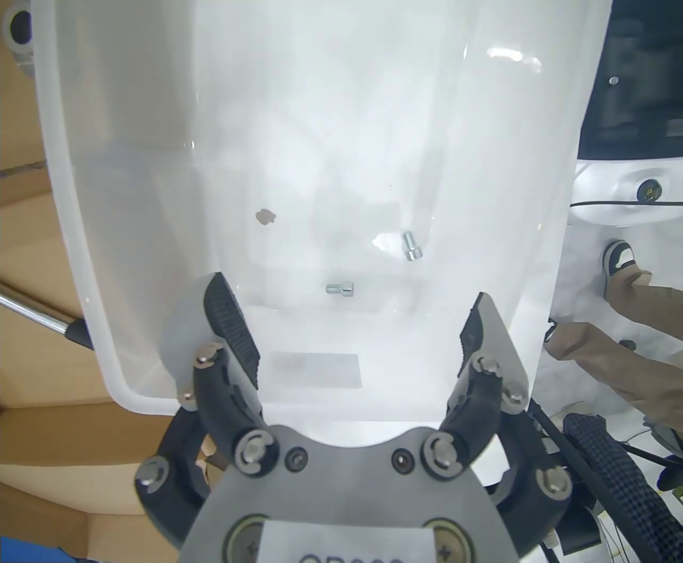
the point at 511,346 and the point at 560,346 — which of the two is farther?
the point at 560,346

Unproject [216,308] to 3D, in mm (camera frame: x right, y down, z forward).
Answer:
(-47, 10, 100)

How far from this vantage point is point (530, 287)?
22.2 cm

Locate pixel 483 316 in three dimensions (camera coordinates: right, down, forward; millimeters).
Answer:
(60, 13, 104)

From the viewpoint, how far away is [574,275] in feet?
2.924

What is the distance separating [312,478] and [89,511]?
18.41 inches

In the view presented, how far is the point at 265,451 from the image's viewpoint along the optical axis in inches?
2.34

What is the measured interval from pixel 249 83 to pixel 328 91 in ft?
0.166

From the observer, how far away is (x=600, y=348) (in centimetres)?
83.5

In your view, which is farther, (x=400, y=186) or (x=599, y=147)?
(x=599, y=147)

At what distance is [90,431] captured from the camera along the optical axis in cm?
21.4

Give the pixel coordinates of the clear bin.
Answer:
(70, 224)

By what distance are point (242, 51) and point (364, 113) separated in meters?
0.084

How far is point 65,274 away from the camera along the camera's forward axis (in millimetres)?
188

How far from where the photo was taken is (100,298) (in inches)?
4.07

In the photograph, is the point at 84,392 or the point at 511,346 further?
the point at 84,392

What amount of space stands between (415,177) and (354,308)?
114mm

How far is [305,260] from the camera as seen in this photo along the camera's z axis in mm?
205
